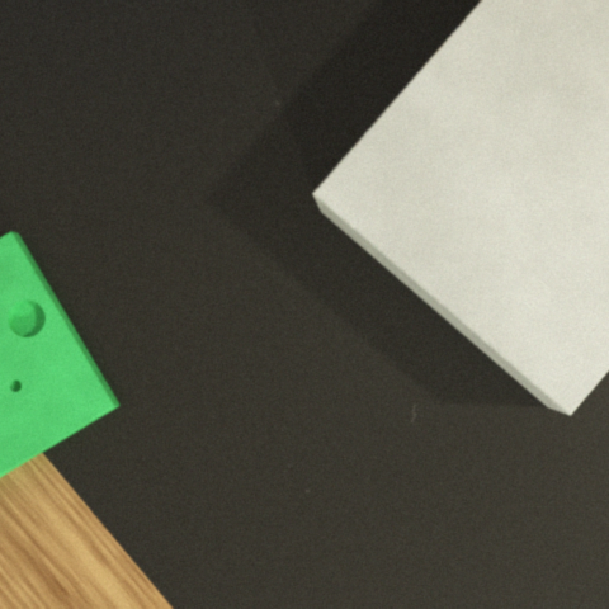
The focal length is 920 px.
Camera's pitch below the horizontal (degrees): 84
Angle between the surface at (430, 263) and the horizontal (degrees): 0
